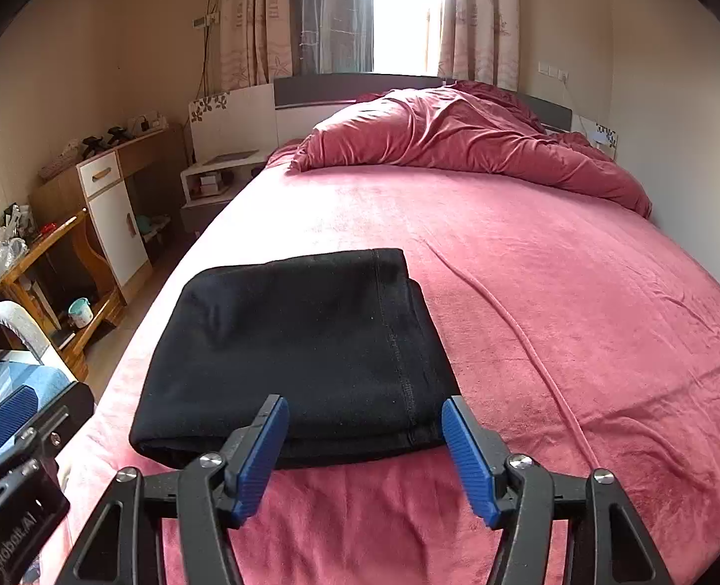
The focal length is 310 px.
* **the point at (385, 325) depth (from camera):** 28.5 centimetres.
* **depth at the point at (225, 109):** 149.2 centimetres.
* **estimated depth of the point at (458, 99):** 108.6 centimetres.
